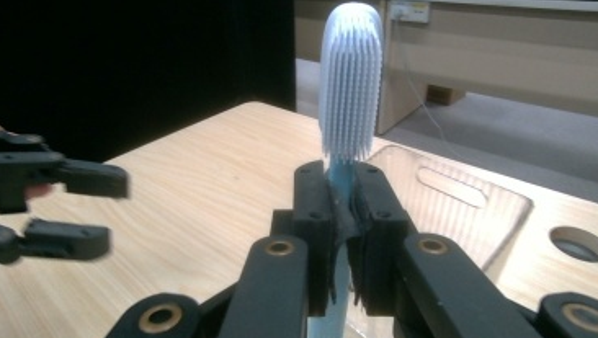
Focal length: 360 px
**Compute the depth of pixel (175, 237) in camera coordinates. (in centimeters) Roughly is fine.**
About 37 centimeters

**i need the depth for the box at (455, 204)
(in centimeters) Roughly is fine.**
About 26 centimeters

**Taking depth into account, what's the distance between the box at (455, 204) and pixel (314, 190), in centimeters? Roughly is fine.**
About 20 centimeters

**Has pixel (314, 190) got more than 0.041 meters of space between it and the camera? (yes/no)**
Yes

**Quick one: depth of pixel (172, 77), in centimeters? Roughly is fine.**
About 118 centimeters

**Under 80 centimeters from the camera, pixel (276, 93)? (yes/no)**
No

